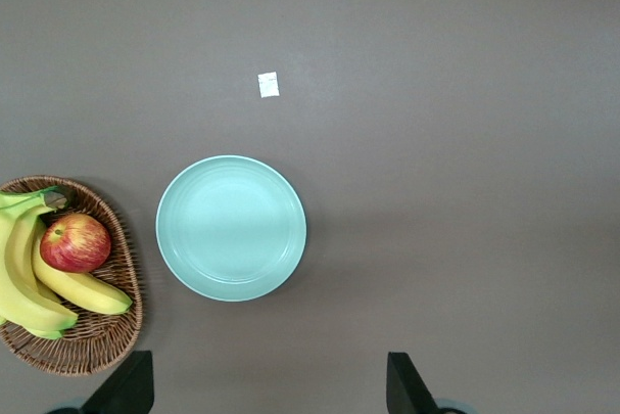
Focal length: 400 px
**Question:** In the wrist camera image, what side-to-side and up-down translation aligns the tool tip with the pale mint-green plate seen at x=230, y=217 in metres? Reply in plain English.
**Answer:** 0.081 m to the left and 0.020 m up.

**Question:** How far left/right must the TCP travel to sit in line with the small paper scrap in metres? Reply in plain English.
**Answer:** It comes to 0.026 m to the left.

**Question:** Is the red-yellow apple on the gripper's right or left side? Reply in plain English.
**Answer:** Left, no doubt.

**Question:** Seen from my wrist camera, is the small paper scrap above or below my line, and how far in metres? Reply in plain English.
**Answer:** 0.191 m up in the tool frame.

